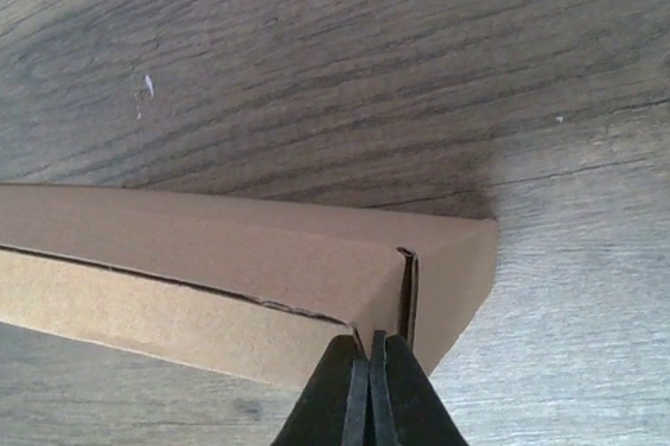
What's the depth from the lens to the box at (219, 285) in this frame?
100 mm
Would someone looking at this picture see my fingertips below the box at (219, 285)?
yes
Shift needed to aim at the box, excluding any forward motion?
27 mm left / 11 mm up
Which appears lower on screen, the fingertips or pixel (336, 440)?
pixel (336, 440)
